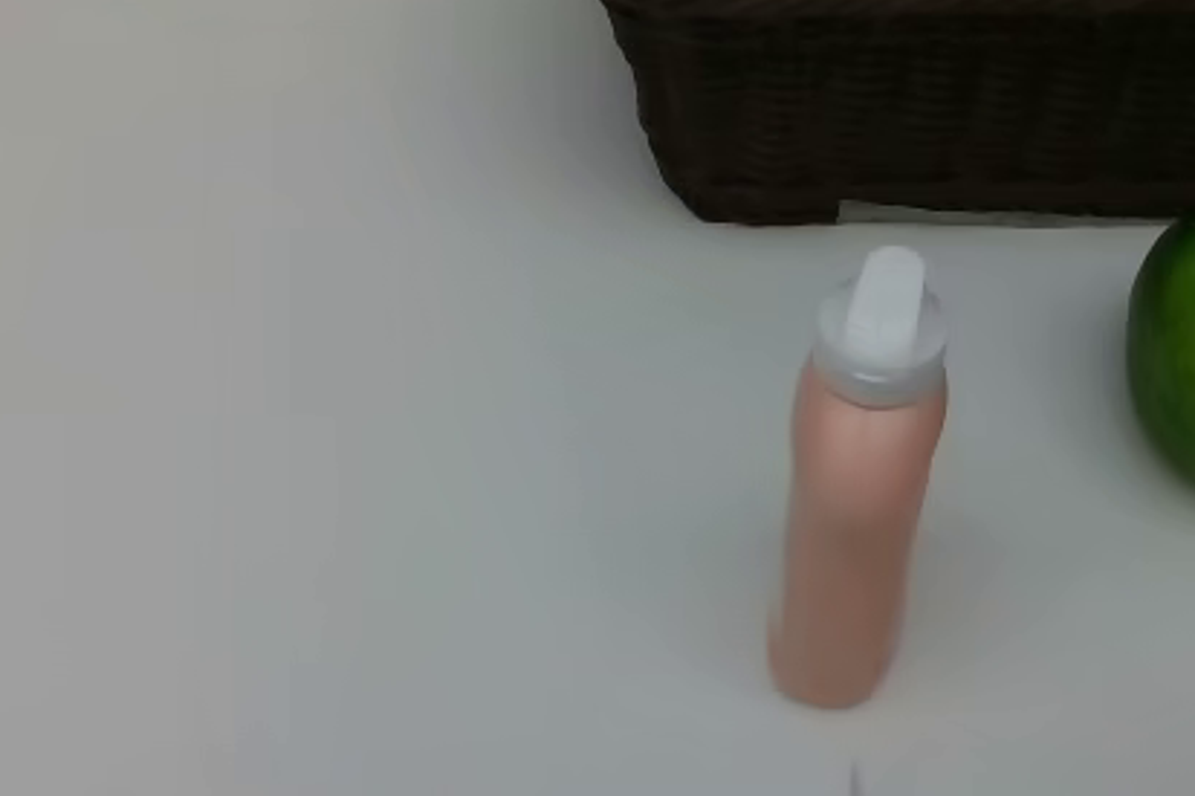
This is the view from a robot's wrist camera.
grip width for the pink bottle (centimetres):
3
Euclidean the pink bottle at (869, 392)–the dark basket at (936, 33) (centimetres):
16
